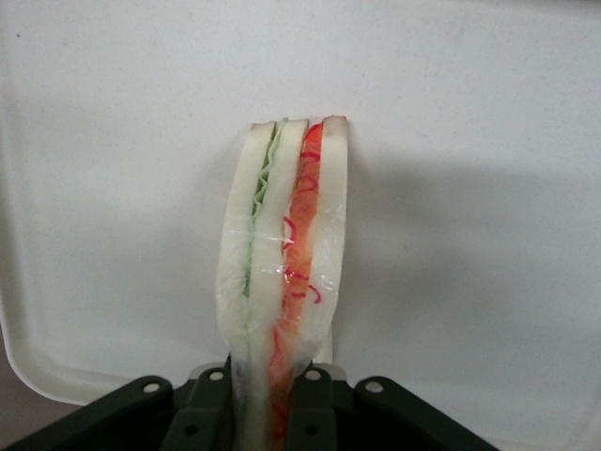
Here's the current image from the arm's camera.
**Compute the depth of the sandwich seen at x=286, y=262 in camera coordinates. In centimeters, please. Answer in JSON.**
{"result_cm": 12}

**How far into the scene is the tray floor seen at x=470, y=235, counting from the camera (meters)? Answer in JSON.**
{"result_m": 0.19}

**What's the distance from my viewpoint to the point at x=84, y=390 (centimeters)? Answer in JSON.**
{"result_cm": 25}

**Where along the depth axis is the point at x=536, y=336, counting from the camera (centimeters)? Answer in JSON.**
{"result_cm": 21}

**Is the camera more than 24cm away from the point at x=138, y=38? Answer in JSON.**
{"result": false}

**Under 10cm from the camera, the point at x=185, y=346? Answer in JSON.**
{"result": false}

